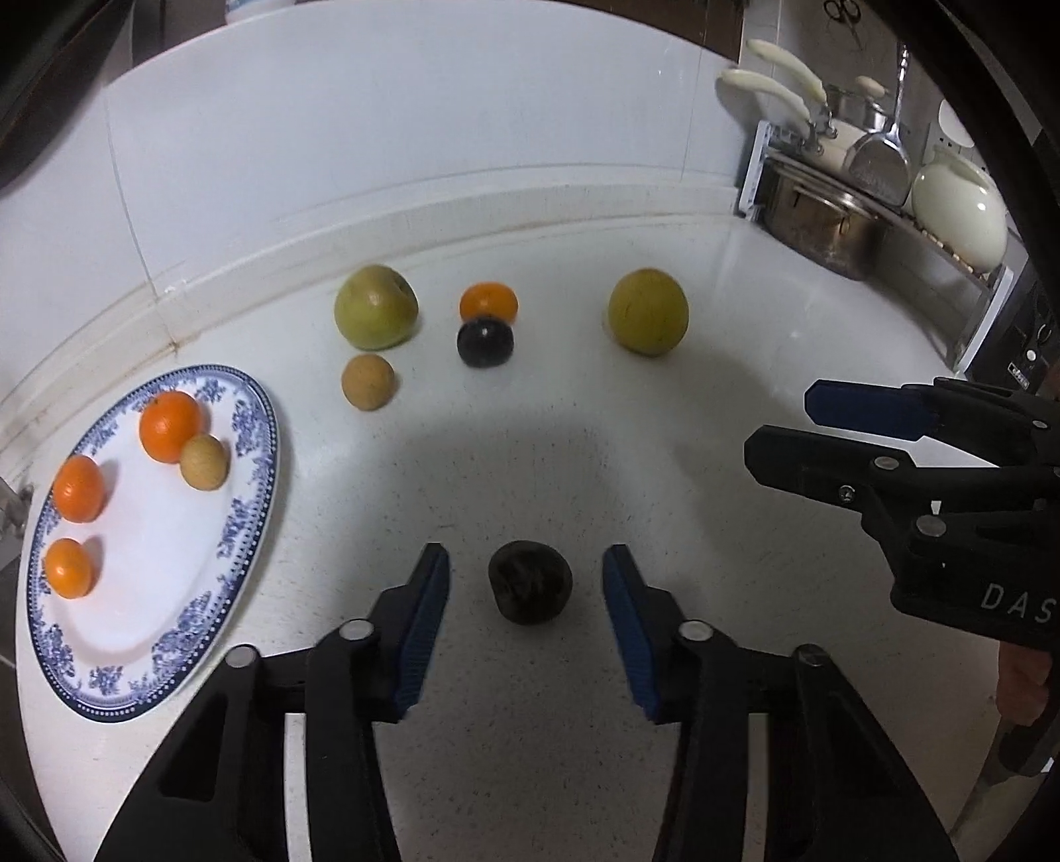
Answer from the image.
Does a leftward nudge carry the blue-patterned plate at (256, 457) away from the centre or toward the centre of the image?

away from the centre

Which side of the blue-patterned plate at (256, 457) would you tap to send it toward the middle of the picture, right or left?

left

